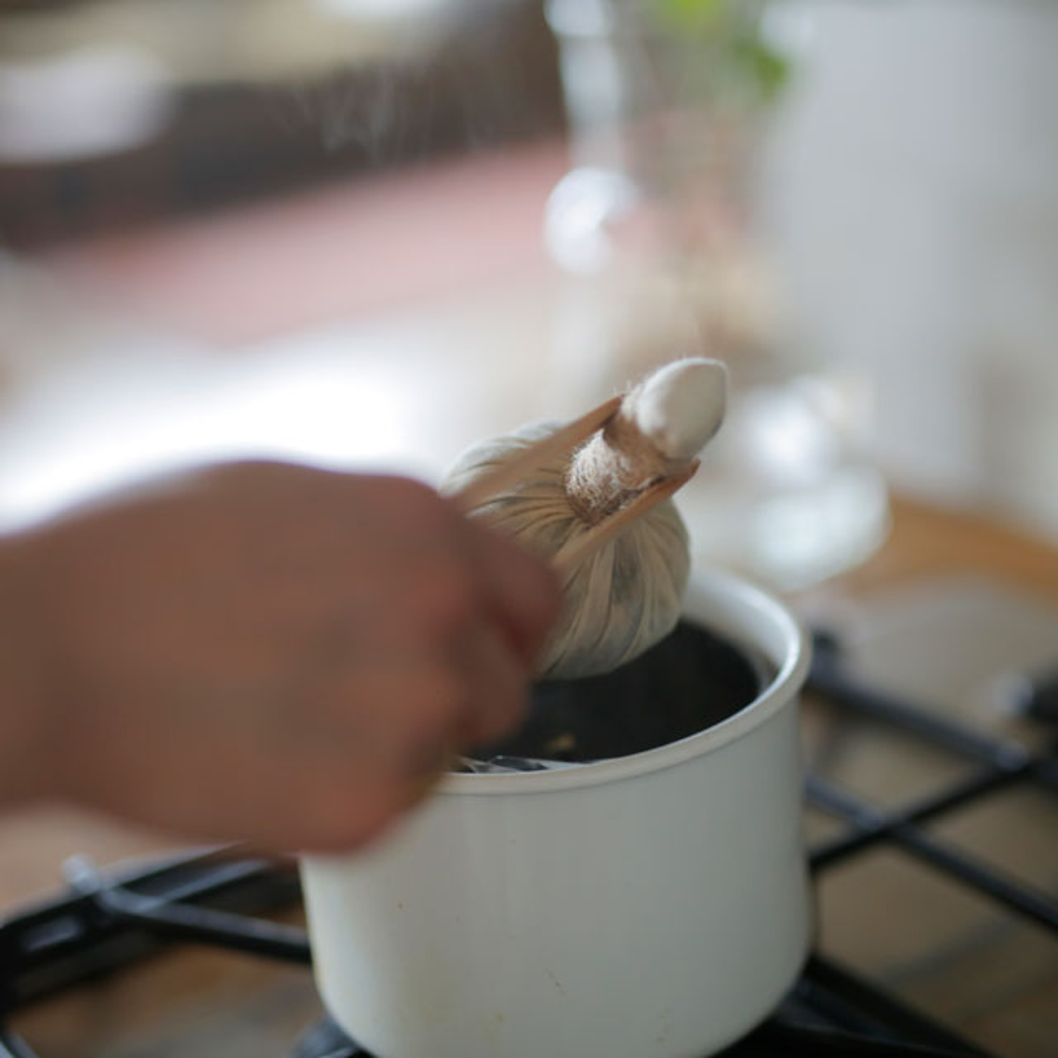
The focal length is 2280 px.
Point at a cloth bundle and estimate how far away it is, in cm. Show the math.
Location: (590, 495)
Edges: (561, 676), (660, 369)
Span in the image = sqrt((660 - 561)**2 + (676 - 369)**2) = 323 px
Actual span ~ 8.5 cm
Depth = focal length * actual span / span in the image = 2280 * 8.5 / 323 = 60.0 cm
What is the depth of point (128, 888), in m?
0.78
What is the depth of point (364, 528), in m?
0.50
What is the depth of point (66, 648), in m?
0.48
